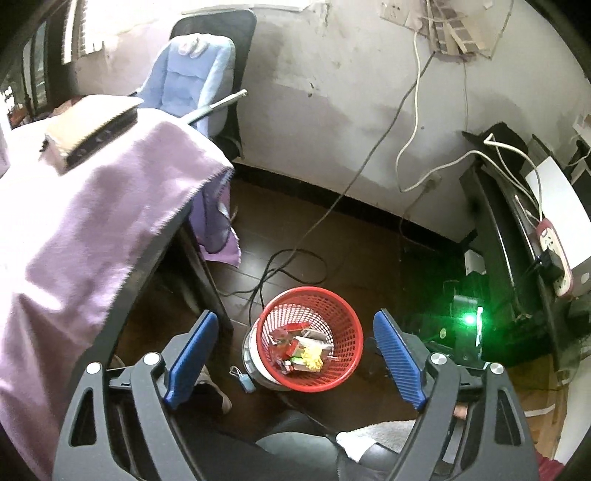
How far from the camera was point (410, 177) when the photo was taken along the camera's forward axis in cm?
86.2

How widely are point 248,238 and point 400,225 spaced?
0.770 meters

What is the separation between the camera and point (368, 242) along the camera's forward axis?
1091 mm

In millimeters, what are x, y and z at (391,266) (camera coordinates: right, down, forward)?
(460, 75, 1039)

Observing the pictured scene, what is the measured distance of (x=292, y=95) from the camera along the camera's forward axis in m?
0.723

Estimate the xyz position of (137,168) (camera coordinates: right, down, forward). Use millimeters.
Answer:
(-116, -60, 128)

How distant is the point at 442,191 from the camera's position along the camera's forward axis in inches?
33.52

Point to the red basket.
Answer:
(310,339)

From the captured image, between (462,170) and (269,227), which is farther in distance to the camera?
(269,227)

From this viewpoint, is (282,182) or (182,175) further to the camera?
(282,182)

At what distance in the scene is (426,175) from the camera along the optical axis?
813mm

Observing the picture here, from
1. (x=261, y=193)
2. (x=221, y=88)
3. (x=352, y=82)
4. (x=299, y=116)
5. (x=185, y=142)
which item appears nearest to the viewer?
(x=185, y=142)

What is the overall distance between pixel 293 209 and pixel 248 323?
611 millimetres

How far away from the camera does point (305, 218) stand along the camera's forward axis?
3.692 feet

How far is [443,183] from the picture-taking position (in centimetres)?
82.2

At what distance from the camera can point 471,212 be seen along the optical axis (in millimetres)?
542

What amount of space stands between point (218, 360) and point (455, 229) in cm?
126.4

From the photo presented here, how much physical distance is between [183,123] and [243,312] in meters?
0.771
